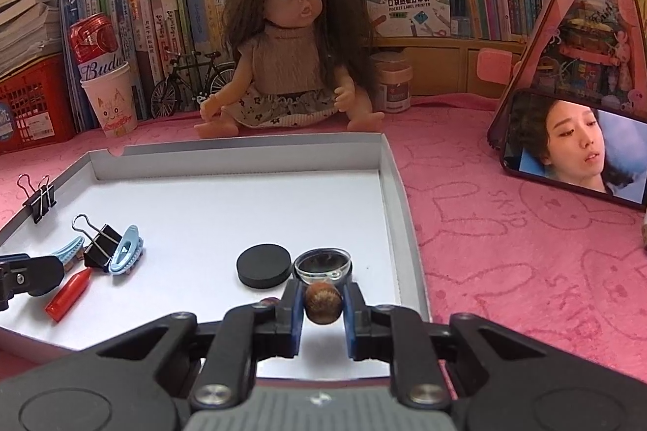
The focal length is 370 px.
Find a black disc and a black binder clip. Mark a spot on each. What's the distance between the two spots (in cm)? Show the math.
Black disc: pixel (263, 265), depth ~ 21.5 cm
Black binder clip: pixel (100, 243), depth ~ 22.5 cm
Offset across the image ~ 12.3 cm
Depth offset = 22.5 - 21.5 = 1.0 cm
Distance = sqrt(offset across the image**2 + depth offset**2) = sqrt(12.3**2 + 1.0**2) = 12.3 cm
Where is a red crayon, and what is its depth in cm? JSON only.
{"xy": [68, 301], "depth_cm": 18.6}
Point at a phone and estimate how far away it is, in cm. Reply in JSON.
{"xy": [581, 147], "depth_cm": 26.5}
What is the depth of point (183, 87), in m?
0.512
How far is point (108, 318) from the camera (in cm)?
18.6
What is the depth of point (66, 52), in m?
0.461
